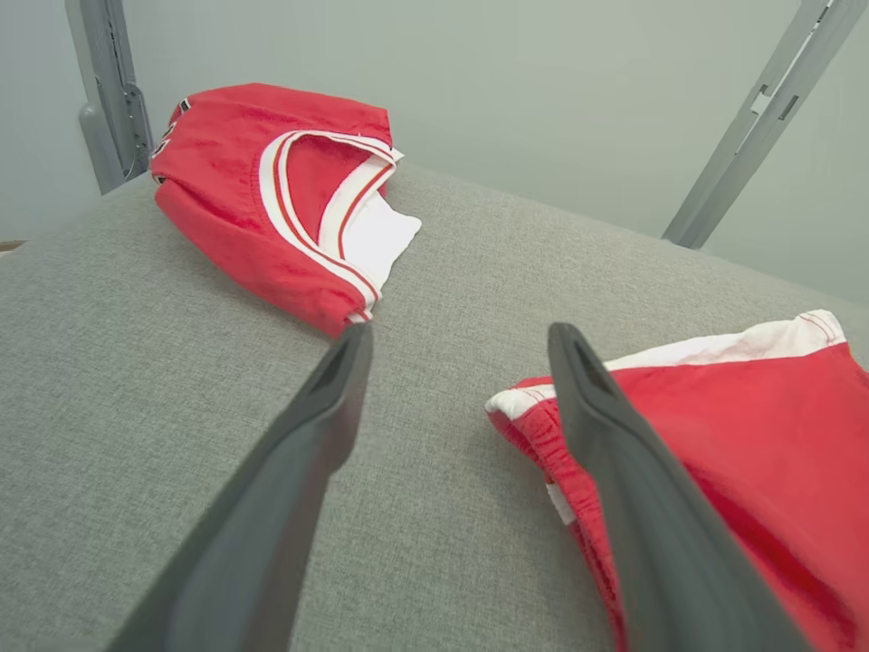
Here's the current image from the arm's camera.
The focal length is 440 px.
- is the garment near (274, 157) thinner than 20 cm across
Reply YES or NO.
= YES
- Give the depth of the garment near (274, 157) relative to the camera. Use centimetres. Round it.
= 28
